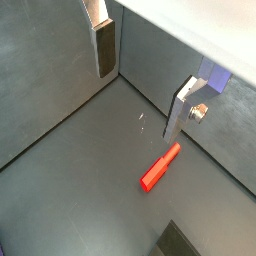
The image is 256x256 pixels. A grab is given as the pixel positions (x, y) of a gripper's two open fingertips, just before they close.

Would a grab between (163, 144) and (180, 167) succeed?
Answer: Yes

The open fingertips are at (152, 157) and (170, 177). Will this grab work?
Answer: Yes

